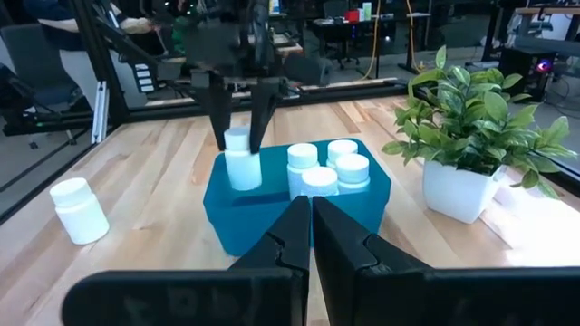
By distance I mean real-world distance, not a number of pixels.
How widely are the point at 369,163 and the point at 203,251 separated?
8.05 inches

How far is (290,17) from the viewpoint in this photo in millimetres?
4173

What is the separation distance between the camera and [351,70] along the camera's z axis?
183.62 inches

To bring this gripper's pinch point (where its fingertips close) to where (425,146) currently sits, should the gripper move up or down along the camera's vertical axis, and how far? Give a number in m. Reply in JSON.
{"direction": "up", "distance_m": 0.034}

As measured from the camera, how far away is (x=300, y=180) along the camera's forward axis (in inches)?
14.24

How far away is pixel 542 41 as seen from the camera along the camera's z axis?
3.266m

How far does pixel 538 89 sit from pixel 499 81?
3776 mm

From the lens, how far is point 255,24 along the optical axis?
28.0cm

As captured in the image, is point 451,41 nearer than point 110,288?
No

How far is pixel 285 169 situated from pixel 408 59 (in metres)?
4.899

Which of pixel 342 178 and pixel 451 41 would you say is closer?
pixel 342 178

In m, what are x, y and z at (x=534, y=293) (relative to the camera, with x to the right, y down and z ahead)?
(0.030, 0.016, 0.036)

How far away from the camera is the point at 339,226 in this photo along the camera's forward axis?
3.10 inches

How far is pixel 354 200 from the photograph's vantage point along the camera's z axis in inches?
11.44

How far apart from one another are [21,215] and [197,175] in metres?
0.242

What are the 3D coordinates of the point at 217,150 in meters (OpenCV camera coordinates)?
(-0.133, -0.020, 0.556)

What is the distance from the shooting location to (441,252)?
0.297 meters

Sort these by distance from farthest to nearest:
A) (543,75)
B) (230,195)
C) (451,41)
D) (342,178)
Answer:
(451,41), (543,75), (230,195), (342,178)

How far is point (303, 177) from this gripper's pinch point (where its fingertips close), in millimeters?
197

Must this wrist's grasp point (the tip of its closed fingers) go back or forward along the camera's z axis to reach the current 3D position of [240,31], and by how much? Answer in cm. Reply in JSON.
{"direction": "forward", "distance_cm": 14.9}

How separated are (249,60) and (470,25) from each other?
5.399 meters

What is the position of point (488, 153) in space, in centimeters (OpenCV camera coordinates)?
(18.5, -0.8, 27.2)

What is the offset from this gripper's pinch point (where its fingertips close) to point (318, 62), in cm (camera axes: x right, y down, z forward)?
(1.9, -11.4, 17.6)

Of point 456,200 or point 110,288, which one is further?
point 456,200

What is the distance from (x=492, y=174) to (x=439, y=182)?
0.050 metres

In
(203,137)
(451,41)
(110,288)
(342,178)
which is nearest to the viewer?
(110,288)

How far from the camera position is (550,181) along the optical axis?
38.7cm
